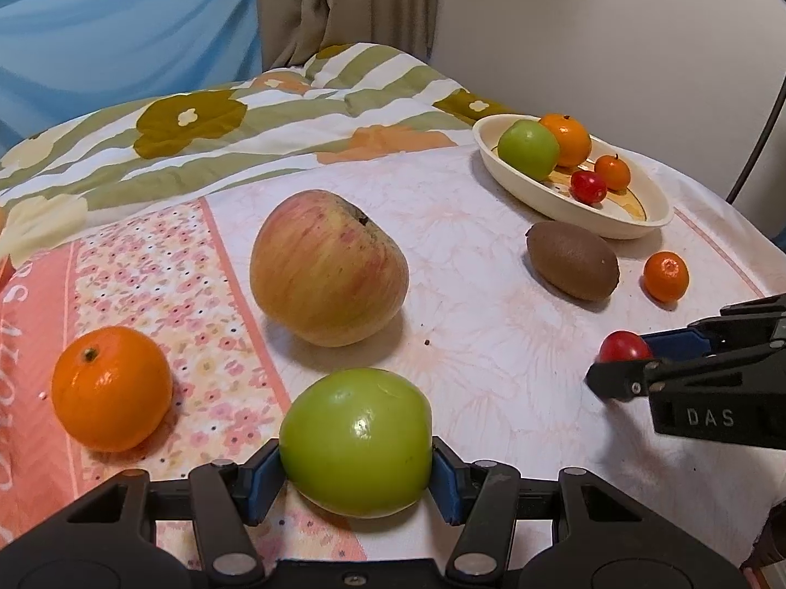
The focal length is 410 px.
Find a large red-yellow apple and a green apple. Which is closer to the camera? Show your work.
Large red-yellow apple: pixel (326, 268), depth ≈ 15.4 cm
Green apple: pixel (357, 440), depth ≈ 12.1 cm
Comparison: 12.1 < 15.4
Closer to the camera: green apple
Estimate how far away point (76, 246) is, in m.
0.255
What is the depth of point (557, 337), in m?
0.213
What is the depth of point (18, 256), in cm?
51.9
